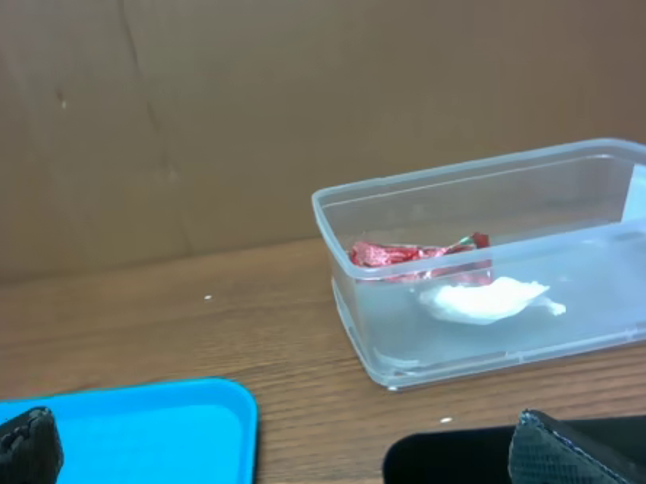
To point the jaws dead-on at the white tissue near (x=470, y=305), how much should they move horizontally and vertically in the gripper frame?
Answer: The alignment correction needed for the white tissue near (x=470, y=305) in the tool frame is 5.1 inches to the right and 3.8 inches down.
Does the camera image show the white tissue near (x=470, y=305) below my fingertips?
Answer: No.
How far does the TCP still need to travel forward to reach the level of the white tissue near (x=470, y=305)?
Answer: About 8.6 inches.
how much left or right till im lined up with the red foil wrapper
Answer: For the red foil wrapper: 2.7 inches to the right.
